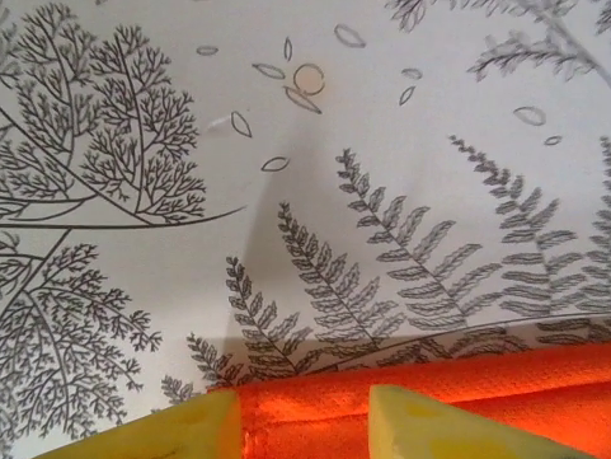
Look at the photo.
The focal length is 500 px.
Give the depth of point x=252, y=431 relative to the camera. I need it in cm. 12.0
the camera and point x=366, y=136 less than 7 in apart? Yes
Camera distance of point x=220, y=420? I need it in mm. 77
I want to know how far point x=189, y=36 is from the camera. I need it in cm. 11.3
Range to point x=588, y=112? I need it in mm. 132
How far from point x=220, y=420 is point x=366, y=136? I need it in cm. 7.5
